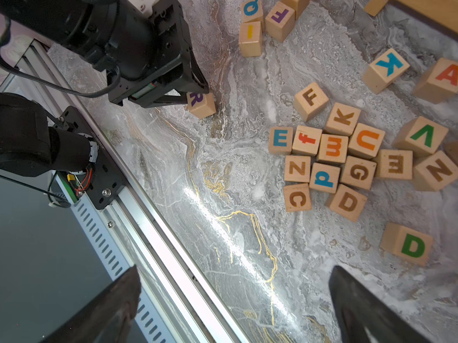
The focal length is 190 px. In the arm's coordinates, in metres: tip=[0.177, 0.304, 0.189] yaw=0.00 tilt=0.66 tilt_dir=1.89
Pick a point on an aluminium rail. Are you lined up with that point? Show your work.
Aluminium rail: at (147, 208)
Going straight down, the gripper lands at: (263, 229)
Gap right in the picture ≈ -0.188 m
Gap up in the picture ≈ 0.023 m
Picture right, in the arm's axes = (cos(yaw), sin(yaw)) = (cos(0.00), sin(0.00)) = (1.000, 0.000)
Picture up, in the arm's axes = (-sin(yaw), cos(yaw)) = (0.000, 1.000)
Move = gap right * picture right + gap up * picture up = -0.188 * (1.000, 0.000) + 0.023 * (0.000, 1.000) = (-0.188, 0.023) m
Goal = tip + move = (0.177, 0.304) + (-0.188, 0.023) = (-0.011, 0.327) m
Distance to move = sqrt((-0.188)^2 + 0.023^2) = 0.189 m
Lined up (within 0.02 m)? 0.189 >= 0.02, so no
